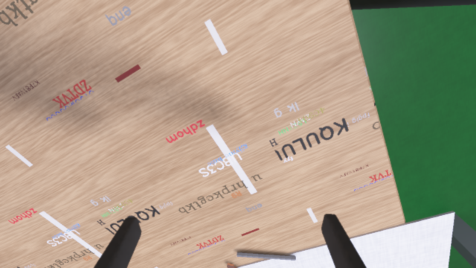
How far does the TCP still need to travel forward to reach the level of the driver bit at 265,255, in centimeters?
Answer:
Along where the gripper points, the separation between its tips and the driver bit at 265,255 is 8 cm.
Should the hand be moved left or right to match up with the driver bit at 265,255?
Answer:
With the gripper as reference, the driver bit at 265,255 sits to the right.
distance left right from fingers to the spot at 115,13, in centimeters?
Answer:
Measured left/right from the fingertips, the spot at 115,13 sits 8 cm to the left.
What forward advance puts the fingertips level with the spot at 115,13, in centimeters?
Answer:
In the gripper's forward direction, the gap from the tips to the spot at 115,13 measures 8 cm.
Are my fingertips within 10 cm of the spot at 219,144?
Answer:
Yes
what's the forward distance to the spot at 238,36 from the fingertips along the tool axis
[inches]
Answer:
Along the gripper's pointing direction, the spot at 238,36 lies ahead of the fingertips by 3 in.
